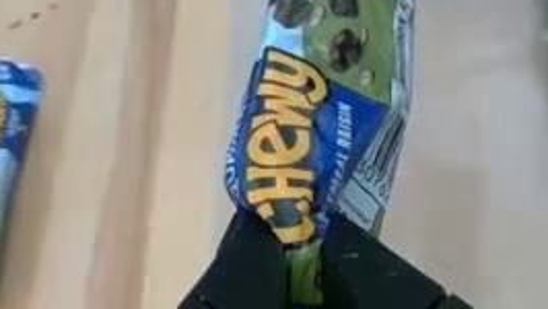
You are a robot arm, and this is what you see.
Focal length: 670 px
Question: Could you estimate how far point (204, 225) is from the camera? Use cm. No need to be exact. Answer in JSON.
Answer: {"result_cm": 23}

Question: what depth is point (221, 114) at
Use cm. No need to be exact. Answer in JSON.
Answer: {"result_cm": 26}

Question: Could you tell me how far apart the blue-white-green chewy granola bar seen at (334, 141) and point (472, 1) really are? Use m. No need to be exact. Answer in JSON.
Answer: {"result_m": 0.16}

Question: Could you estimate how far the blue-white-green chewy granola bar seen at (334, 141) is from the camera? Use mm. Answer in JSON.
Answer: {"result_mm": 103}

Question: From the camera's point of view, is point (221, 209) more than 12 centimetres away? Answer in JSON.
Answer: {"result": true}

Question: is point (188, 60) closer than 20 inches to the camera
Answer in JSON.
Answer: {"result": true}

